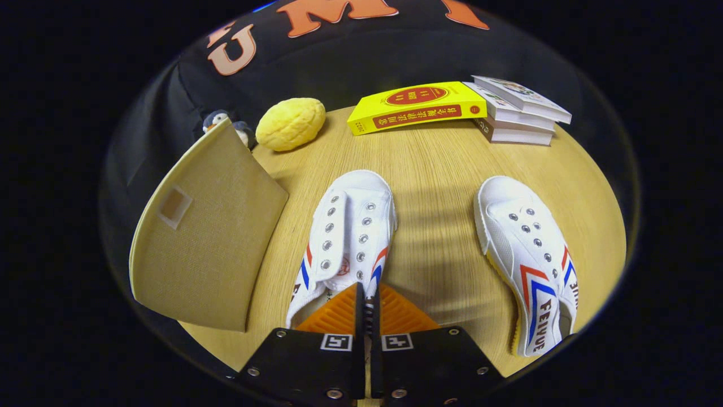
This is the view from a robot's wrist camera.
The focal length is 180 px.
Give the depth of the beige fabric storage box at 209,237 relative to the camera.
Depth: 13.2 cm.
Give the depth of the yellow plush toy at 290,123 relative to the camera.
Depth: 30.5 cm.
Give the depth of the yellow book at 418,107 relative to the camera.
Depth: 24.5 cm.
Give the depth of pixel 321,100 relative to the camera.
Depth: 49.9 cm.
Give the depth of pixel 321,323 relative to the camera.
Depth: 8.7 cm.
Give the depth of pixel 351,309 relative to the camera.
Depth: 10.4 cm.
